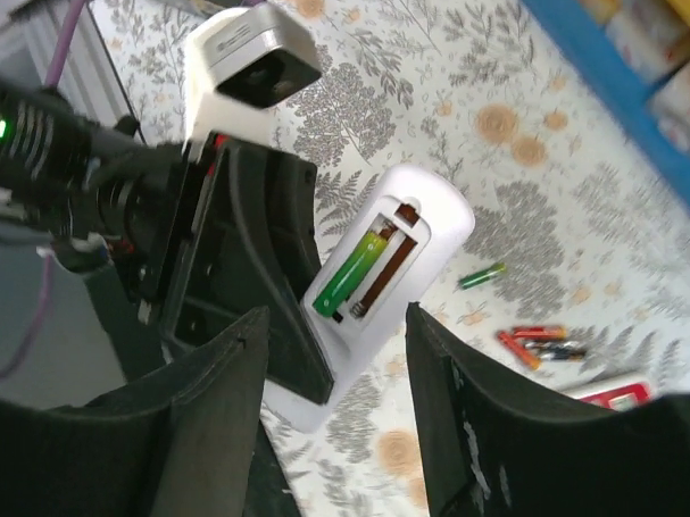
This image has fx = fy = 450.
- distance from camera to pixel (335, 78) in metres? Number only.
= 0.468
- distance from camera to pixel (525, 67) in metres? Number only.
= 0.434
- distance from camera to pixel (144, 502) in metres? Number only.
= 0.060
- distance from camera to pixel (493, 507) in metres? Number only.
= 0.068
